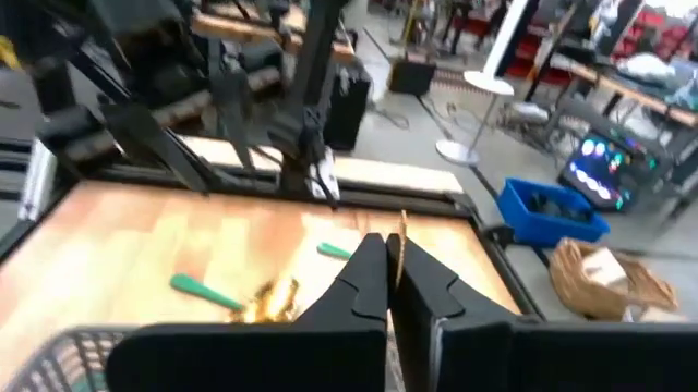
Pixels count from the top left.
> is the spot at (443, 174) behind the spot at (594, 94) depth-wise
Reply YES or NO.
NO.
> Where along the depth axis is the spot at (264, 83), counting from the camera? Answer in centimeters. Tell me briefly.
Looks like 31 centimetres.
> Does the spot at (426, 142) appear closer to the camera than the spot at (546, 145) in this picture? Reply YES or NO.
YES.
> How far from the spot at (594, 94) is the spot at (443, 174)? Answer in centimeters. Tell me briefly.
About 384 centimetres.
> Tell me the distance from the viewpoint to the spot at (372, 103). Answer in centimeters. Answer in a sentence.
I'd say 388 centimetres.
